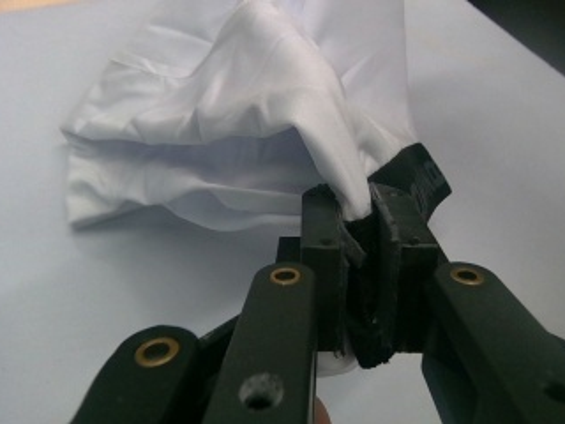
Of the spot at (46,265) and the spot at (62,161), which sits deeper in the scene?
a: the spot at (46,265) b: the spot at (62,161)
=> b
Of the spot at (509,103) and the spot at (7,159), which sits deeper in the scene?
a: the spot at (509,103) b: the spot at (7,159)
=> a
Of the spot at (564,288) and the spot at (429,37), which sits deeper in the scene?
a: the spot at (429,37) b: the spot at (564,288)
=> a
